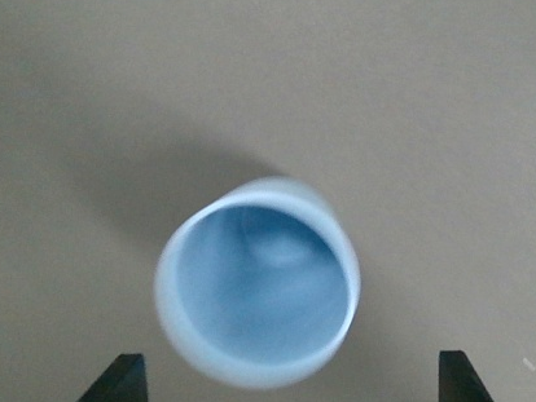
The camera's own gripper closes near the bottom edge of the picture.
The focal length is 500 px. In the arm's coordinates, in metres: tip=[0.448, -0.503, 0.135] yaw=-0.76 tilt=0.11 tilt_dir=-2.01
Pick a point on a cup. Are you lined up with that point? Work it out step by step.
Cup: at (258, 277)
Going straight down, the gripper lands at: (300, 258)
Error right in the image ~ -0.023 m
Error up in the image ~ -0.006 m
Image right, in the arm's axes = (cos(yaw), sin(yaw)) = (cos(-0.76), sin(-0.76)) = (0.725, -0.689)
Image up, in the arm's axes = (-sin(yaw), cos(yaw)) = (0.689, 0.725)
Move = error right * image right + error up * image up = -0.023 * (0.725, -0.689) + (-0.006) * (0.689, 0.725) = (-0.021, 0.011) m
New position = tip + move = (0.448, -0.503) + (-0.021, 0.011) = (0.427, -0.492) m
Length of the move = sqrt((-0.021)**2 + 0.011**2) = 0.024 m
Lined up (within 0.02 m)? 0.024 >= 0.02, so no
